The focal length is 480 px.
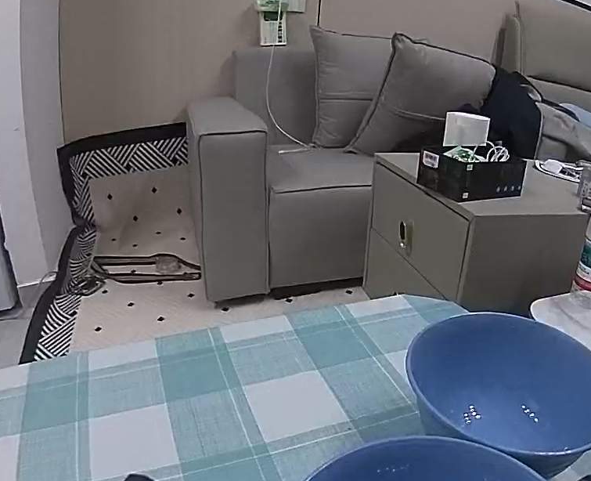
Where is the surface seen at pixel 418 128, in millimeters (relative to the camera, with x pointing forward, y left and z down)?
(1566, -401, -391)

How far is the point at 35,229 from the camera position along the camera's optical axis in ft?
4.595

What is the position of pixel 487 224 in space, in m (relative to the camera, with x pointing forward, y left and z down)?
(0.766, -0.319, -0.035)

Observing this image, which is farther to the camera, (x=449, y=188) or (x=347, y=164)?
(x=347, y=164)

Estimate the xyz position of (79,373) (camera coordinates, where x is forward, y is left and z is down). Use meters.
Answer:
(0.454, 0.230, 0.126)

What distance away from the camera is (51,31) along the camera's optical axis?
1519 mm

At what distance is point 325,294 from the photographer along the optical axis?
1.488 metres

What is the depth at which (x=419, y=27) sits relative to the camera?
198.1 centimetres

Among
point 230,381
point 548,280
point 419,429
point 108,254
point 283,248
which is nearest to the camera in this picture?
point 419,429

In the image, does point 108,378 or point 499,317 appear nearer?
point 499,317

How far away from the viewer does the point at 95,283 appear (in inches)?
62.22

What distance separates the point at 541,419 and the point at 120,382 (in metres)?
0.396

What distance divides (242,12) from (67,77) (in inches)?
28.80

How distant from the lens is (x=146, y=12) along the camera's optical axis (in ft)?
5.578

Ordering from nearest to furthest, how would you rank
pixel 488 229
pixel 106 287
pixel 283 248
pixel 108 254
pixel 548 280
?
pixel 488 229, pixel 548 280, pixel 283 248, pixel 106 287, pixel 108 254

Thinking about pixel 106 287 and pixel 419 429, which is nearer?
pixel 419 429

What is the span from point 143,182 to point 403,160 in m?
1.257

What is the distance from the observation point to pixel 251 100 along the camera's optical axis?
1.813 metres

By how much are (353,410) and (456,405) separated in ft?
0.308

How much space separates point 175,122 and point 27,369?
1.592 m

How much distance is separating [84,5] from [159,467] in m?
1.861

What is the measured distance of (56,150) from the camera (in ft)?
5.511

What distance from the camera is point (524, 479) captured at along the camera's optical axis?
0.750 feet
